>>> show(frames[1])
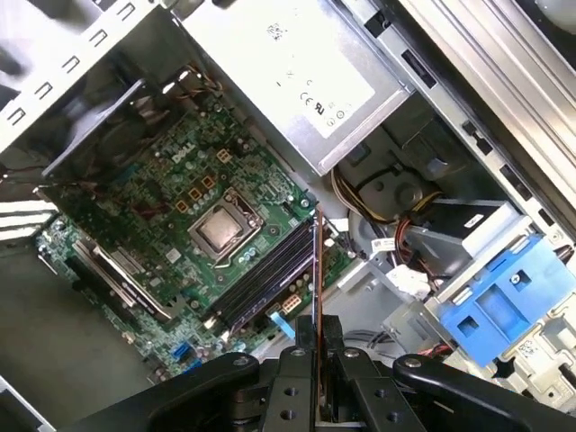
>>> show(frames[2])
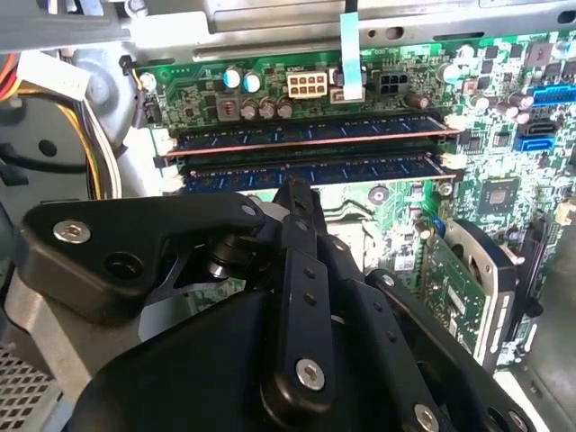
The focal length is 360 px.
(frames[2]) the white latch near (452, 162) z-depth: 0.182 m
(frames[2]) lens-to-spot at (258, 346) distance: 0.072 m
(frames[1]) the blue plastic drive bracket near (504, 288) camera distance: 0.218 m
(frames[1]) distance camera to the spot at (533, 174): 0.212 m
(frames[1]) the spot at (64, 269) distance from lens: 0.370 m
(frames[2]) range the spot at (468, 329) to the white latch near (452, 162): 0.085 m
